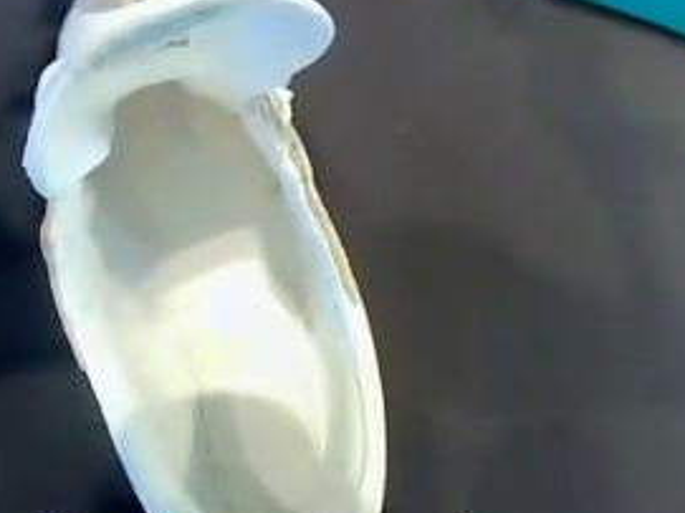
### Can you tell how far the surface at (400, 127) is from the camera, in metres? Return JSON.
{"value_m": 0.286}

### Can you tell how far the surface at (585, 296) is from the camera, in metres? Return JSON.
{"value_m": 0.282}

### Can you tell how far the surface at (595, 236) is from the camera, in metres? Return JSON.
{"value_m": 0.295}

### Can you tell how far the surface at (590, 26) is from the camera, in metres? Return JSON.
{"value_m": 0.350}

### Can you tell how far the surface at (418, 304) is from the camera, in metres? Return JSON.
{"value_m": 0.260}

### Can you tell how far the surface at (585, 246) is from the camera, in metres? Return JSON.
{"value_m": 0.291}

